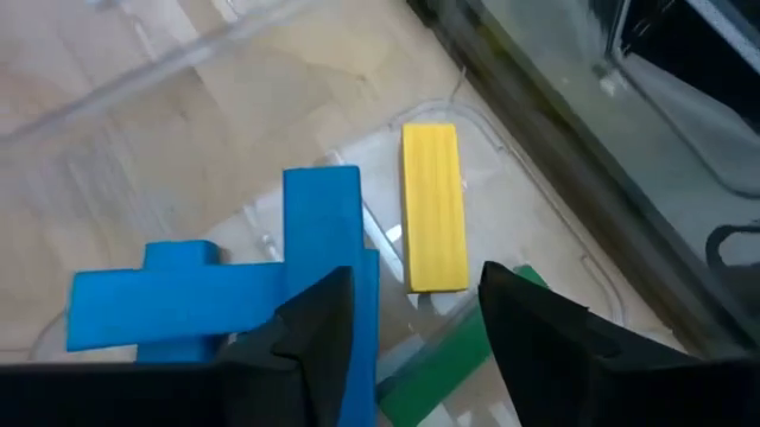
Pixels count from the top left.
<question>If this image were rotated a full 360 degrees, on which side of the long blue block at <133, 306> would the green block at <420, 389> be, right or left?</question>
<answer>right</answer>
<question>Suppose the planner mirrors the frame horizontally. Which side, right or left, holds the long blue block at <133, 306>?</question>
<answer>right</answer>
